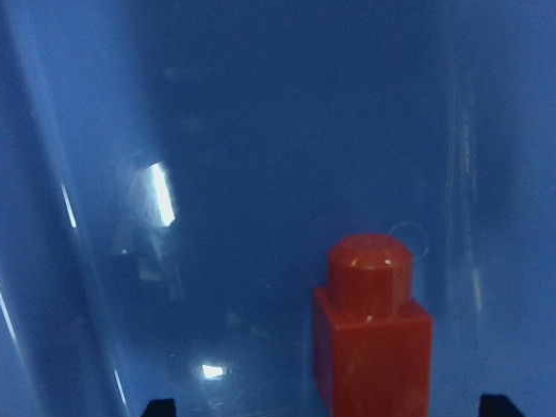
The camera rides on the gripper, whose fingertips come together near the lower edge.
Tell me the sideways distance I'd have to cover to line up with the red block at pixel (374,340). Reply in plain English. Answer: Looks like 0.6 inches to the right.
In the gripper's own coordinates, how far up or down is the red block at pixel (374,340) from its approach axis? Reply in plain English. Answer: Move 1.0 inches up.
